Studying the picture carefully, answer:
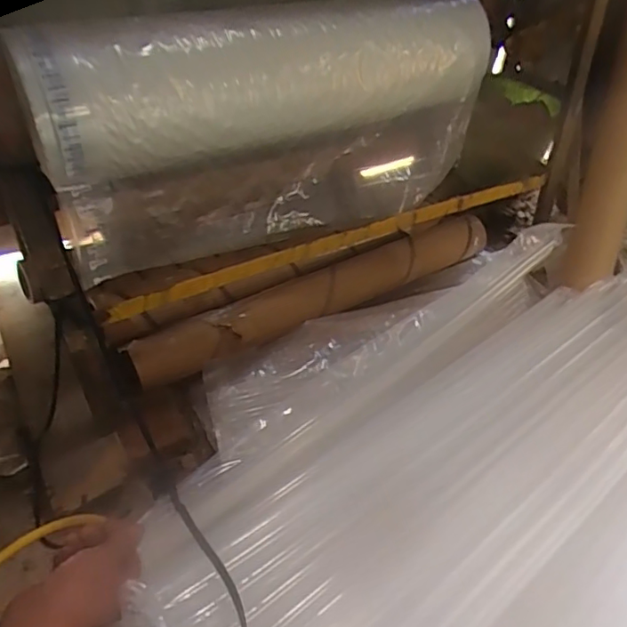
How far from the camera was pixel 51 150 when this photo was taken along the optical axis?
2.447 ft

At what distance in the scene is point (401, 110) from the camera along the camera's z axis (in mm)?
1005

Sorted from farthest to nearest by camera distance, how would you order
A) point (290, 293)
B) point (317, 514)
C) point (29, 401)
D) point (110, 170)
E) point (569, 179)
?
point (569, 179) → point (290, 293) → point (29, 401) → point (110, 170) → point (317, 514)

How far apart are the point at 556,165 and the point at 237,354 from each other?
80.6 centimetres

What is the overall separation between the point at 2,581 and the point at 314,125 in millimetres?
828

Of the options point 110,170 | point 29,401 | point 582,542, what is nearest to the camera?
point 582,542

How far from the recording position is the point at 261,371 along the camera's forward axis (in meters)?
1.040

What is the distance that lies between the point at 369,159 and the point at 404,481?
2.438ft

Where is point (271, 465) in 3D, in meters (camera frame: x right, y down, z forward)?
(-0.046, 0.169, 0.629)

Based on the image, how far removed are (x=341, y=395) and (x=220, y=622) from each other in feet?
0.984

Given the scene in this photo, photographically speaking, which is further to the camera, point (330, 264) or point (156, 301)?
point (330, 264)

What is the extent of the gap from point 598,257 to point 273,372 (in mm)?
727

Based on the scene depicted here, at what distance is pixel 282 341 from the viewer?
106.4 centimetres

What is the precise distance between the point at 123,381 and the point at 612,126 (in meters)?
1.086

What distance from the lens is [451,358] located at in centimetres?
79.3

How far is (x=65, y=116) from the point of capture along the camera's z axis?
0.710m

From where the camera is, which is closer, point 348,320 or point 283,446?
point 283,446

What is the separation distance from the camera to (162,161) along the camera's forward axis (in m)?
0.840

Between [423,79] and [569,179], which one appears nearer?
[423,79]

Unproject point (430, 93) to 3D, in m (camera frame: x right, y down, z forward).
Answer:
(0.220, -0.414, 1.052)

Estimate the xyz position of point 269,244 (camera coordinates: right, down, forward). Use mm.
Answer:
(-76, -121, 983)

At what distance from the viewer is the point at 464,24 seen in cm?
99.5

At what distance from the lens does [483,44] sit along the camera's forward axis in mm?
1043
